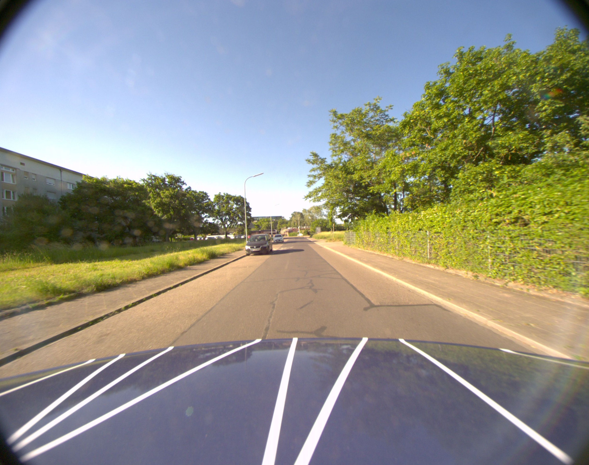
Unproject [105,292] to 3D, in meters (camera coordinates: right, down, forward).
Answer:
(-5.78, 1.74, 6.29)

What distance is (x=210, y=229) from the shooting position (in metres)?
71.6

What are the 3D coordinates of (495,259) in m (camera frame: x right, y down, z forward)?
(5.14, 0.62, 5.30)

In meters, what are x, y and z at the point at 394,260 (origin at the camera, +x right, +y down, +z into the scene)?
(5.03, 1.29, 10.56)

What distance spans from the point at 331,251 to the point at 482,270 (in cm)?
1231

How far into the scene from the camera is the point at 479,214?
19.1 feet

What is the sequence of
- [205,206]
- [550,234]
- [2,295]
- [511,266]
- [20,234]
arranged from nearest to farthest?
[550,234]
[511,266]
[2,295]
[20,234]
[205,206]

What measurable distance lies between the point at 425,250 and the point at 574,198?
4.56m

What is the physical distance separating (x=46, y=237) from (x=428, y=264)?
33.5 meters

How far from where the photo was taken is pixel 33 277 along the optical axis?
326 inches

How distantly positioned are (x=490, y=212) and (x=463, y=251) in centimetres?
139

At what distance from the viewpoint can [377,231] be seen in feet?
42.4

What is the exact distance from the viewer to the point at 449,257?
6.93 metres

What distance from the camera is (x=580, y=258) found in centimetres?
370

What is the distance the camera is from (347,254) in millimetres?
14391

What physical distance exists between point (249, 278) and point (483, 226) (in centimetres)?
747

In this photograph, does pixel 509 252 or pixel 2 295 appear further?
pixel 2 295

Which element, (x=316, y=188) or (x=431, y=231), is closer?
(x=431, y=231)

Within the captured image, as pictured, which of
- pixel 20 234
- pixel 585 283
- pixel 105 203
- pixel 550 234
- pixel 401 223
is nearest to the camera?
pixel 585 283

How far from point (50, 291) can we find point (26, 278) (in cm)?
462

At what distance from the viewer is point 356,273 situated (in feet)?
26.8

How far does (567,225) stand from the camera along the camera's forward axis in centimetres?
383
